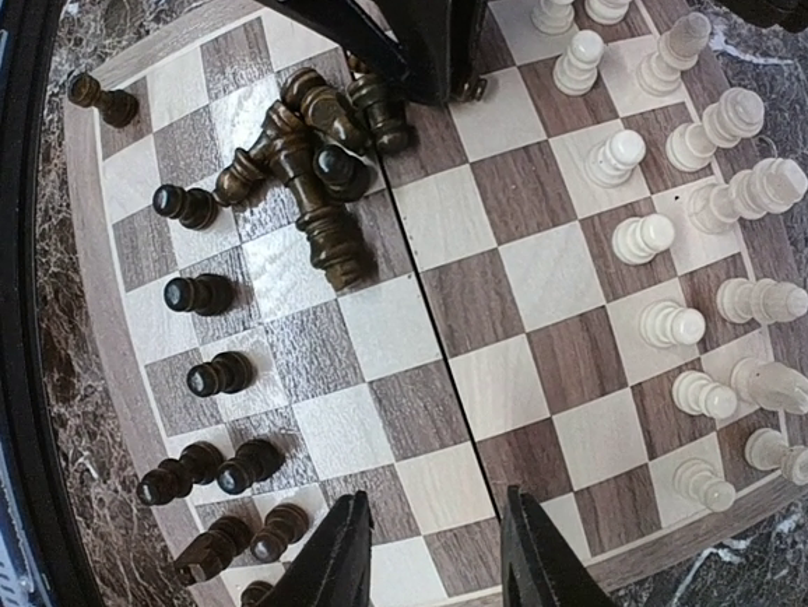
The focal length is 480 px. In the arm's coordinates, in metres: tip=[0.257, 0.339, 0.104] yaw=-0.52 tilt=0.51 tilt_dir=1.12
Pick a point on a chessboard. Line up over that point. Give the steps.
Chessboard: at (485, 365)
Spot straight below the gripper: (443, 436)
Offset right in the image ≈ 0.015 m
Offset up in the image ≈ 0.025 m
Image right, in the arm's axes = (cos(yaw), sin(yaw)) = (cos(-0.52), sin(-0.52)) = (0.868, -0.497)
Image up, in the arm's axes = (-sin(yaw), cos(yaw)) = (0.497, 0.868)
Move = offset right × image right + offset up × image up = 0.015 × (0.868, -0.497) + 0.025 × (0.497, 0.868) = (0.025, 0.014) m
Target = tip + move = (0.257, 0.339) + (0.025, 0.014) = (0.282, 0.353) m
Distance to move = √(0.025² + 0.014²) = 0.029 m
Lined up to begin with (within 0.02 m)? 0.029 ≥ 0.02, so no
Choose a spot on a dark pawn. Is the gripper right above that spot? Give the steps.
Dark pawn: at (172, 480)
Spot straight below the gripper: (443, 436)
Offset right in the image ≈ -0.089 m
Offset up in the image ≈ -0.014 m
Image right, in the arm's axes = (cos(yaw), sin(yaw)) = (cos(-0.52), sin(-0.52)) = (0.868, -0.497)
Image up, in the arm's axes = (-sin(yaw), cos(yaw)) = (0.497, 0.868)
Move = offset right × image right + offset up × image up = -0.089 × (0.868, -0.497) + (-0.014) × (0.497, 0.868) = (-0.084, 0.032) m
Target = tip + move = (0.257, 0.339) + (-0.084, 0.032) = (0.173, 0.371) m
Distance to move = √((-0.084)² + 0.032²) = 0.090 m
Lined up (within 0.02 m)? 0.090 ≥ 0.02, so no
